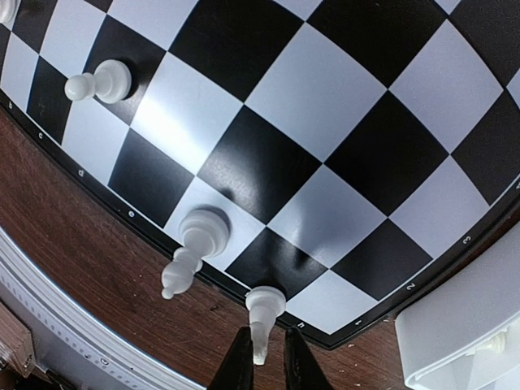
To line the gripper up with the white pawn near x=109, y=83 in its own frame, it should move 53mm left and 89mm up.
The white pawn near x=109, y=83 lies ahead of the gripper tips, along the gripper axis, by 22mm.
